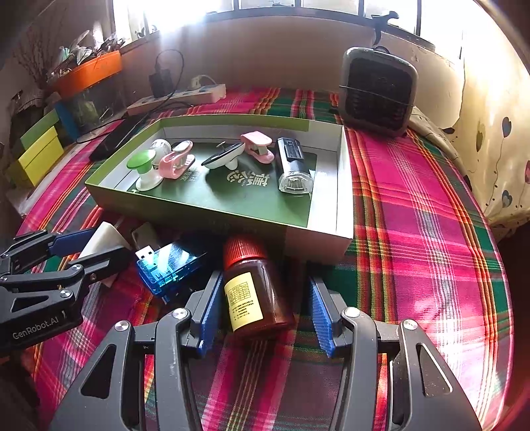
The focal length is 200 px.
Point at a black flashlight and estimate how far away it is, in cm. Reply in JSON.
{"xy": [293, 162], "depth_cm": 16.6}
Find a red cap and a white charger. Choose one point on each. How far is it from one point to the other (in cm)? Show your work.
Red cap: pixel (244, 251), depth ≈ 10.9 cm
White charger: pixel (103, 237), depth ≈ 11.3 cm
Gap in the image plane ≈ 10.6 cm
Depth gap = 11.3 - 10.9 = 0.4 cm
Distance = √(gap in the image plane² + depth gap²) = √(10.6² + 0.4²) = 10.6 cm
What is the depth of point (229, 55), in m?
0.361
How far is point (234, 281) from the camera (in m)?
0.098
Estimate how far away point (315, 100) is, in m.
0.351
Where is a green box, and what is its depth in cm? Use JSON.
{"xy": [318, 239], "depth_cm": 11.1}
